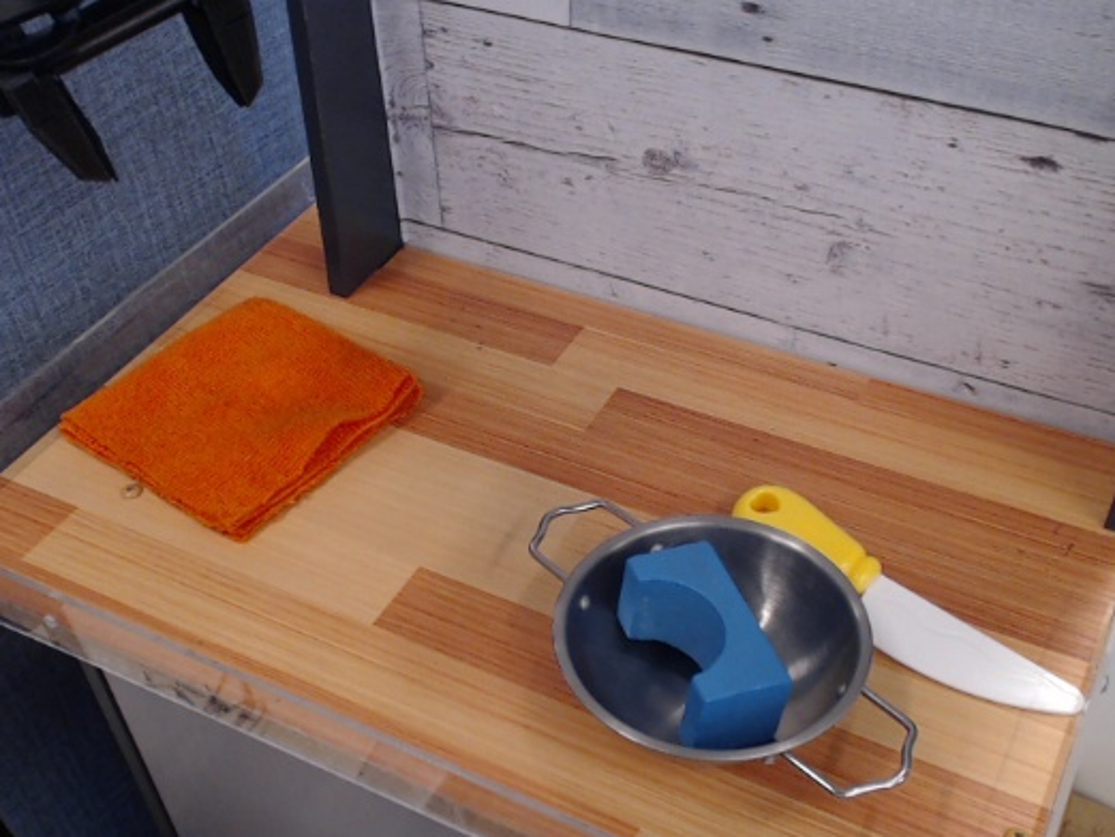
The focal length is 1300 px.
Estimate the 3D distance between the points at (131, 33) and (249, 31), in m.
0.037
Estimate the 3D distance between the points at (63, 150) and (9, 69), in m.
0.031
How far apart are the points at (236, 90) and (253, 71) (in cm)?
0.9
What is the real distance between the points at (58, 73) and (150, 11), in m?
0.035
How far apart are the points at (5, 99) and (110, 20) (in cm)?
4.1
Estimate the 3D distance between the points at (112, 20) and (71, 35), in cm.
1.3
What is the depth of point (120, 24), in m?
0.406
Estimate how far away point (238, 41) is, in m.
0.424
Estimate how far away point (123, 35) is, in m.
0.409
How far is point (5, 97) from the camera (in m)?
0.401
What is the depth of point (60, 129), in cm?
40.9
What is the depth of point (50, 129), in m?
0.407
